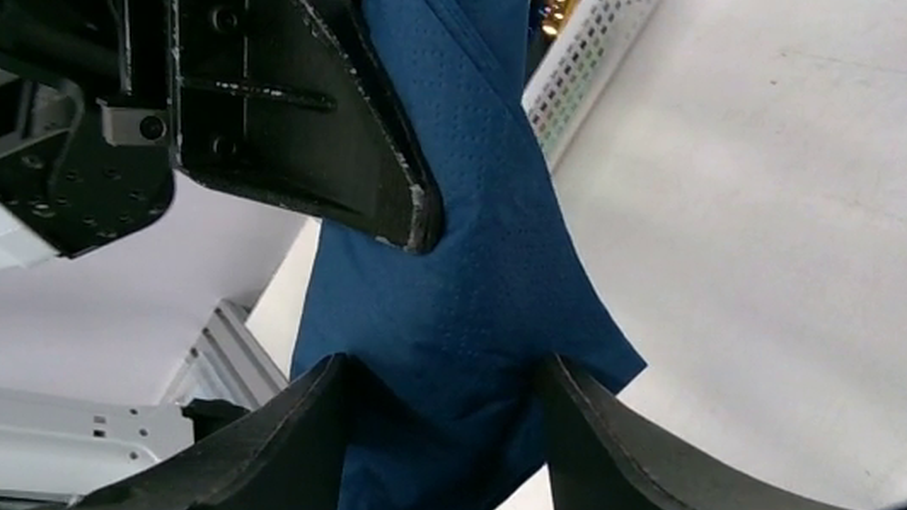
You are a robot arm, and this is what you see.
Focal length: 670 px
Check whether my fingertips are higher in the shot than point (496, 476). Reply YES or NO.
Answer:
YES.
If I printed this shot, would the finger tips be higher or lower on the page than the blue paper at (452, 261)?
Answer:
Lower.
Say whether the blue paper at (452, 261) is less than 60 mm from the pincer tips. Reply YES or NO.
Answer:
YES.
